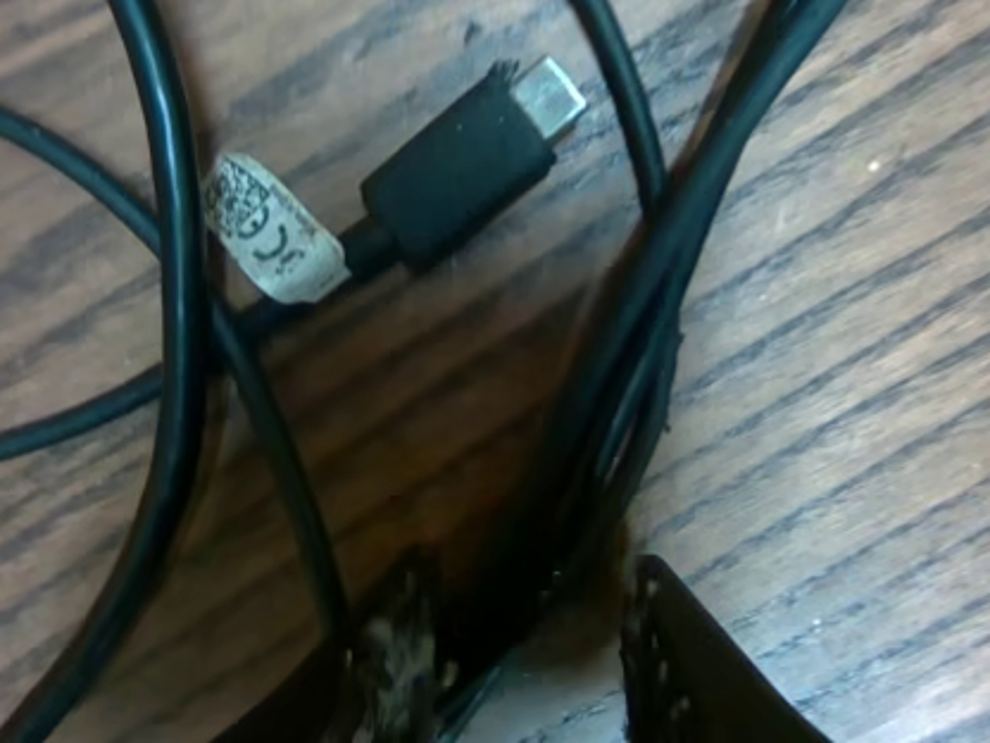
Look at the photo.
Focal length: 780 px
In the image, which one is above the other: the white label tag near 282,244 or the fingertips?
the white label tag near 282,244
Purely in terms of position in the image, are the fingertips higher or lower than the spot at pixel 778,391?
lower
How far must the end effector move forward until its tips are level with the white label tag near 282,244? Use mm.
18 mm
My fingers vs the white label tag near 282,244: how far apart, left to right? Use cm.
3.1 cm to the left
